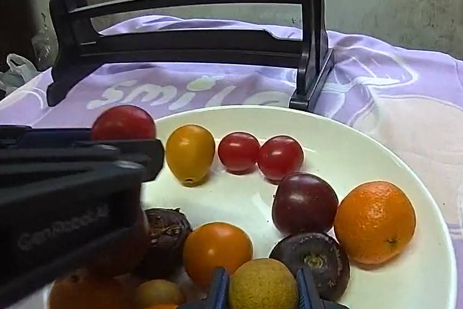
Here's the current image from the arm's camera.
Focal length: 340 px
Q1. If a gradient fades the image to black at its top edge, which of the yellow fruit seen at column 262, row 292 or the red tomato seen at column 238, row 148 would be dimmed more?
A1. the red tomato

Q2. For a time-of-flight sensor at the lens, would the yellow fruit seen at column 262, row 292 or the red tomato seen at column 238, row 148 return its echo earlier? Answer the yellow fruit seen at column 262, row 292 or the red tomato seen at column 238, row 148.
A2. the yellow fruit

